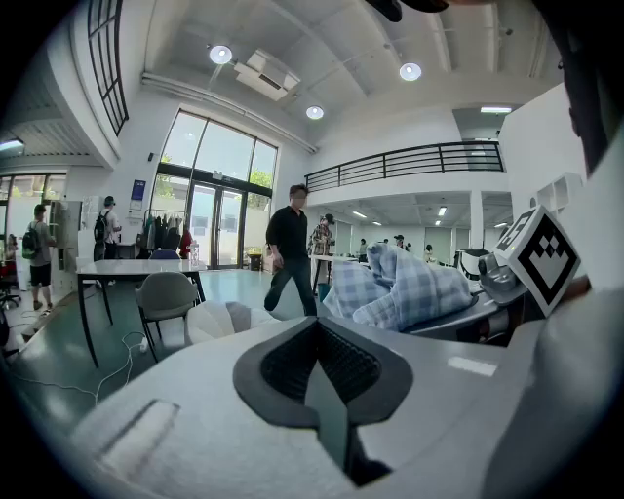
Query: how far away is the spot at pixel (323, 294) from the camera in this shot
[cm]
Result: Around 229.3 centimetres.
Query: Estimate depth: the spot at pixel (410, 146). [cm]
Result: It's roughly 289.1 centimetres from the lens.
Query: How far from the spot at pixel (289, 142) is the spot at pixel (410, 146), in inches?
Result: Roughly 152.3 inches.
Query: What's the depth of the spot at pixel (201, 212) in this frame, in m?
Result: Somewhere near 3.201 metres.
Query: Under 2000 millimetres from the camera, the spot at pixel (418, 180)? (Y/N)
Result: N.
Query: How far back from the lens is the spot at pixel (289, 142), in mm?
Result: Roughly 4537 millimetres from the viewpoint.
